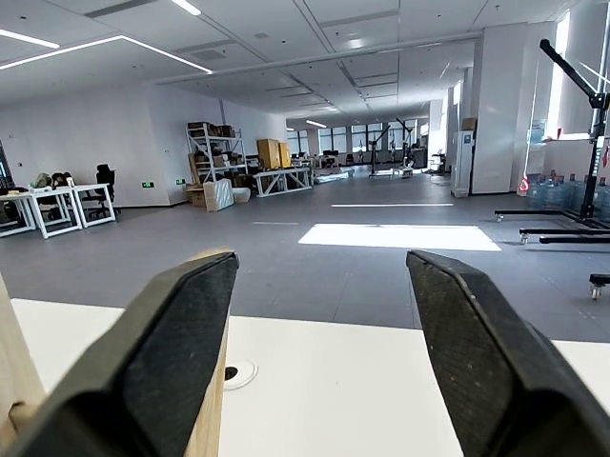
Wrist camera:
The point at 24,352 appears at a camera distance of 19.0 centimetres.
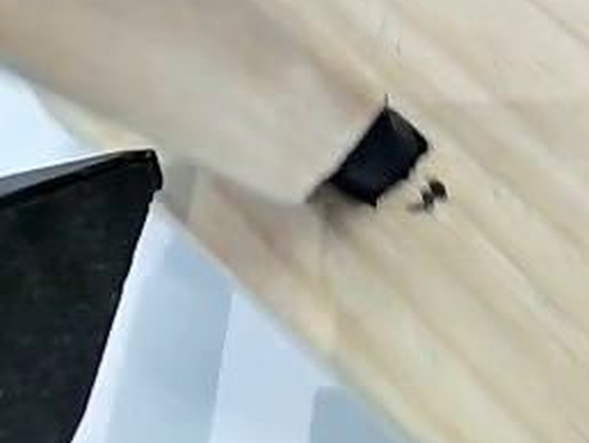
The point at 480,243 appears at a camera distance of 9.7 centimetres.
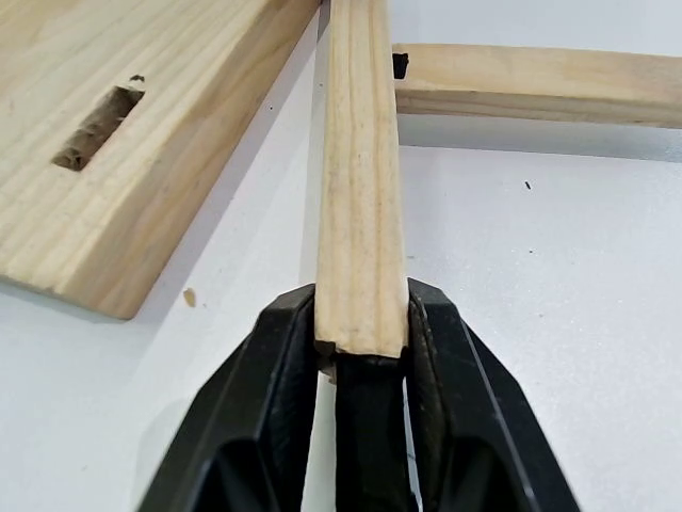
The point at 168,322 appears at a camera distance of 10.9 centimetres.
